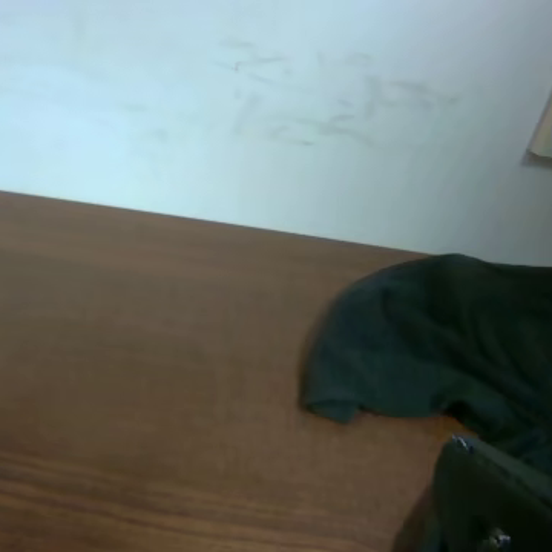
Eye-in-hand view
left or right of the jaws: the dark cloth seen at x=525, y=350 right
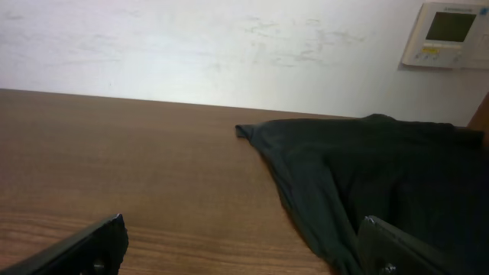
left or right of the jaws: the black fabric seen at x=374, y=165 right
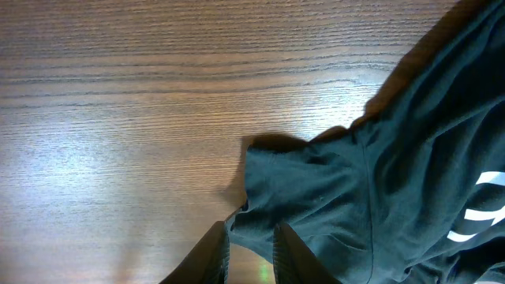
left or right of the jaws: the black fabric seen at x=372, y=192 right
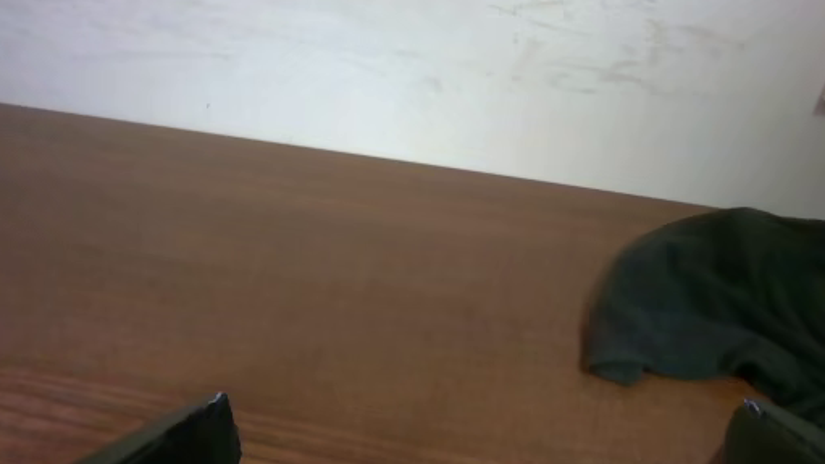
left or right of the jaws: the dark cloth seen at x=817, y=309 right
